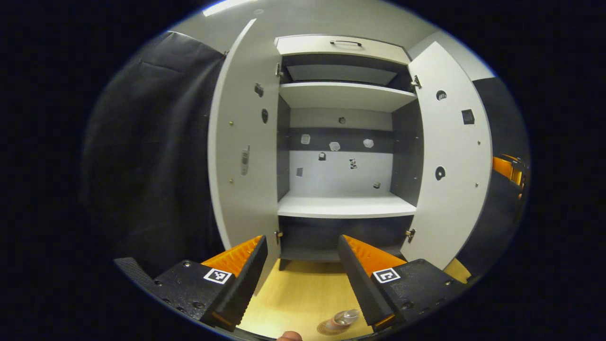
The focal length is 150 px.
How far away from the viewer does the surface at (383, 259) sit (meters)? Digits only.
0.086
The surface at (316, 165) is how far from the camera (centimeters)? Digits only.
66.9
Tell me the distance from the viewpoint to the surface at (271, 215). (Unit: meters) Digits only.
0.372
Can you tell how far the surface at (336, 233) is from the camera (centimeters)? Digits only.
58.4
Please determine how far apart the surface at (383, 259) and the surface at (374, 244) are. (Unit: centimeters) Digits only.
50.1
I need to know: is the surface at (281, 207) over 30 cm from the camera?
Yes.
